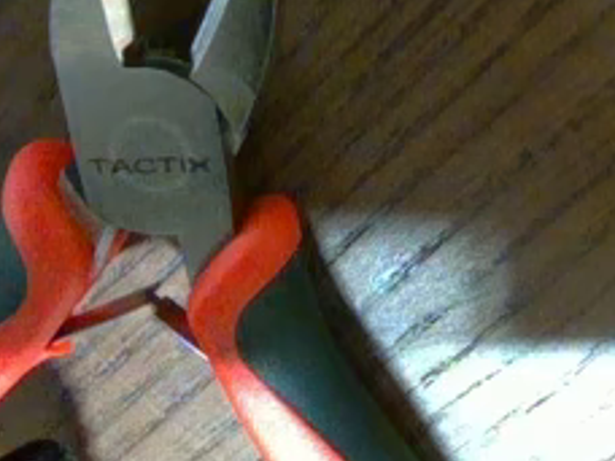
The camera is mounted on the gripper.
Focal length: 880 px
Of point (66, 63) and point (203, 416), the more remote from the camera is point (203, 416).
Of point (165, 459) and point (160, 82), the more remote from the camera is point (165, 459).
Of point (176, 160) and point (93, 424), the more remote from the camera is point (93, 424).
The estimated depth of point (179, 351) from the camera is 3.9 in.
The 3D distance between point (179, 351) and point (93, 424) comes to 0.6 in.
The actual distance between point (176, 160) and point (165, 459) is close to 1.7 in.
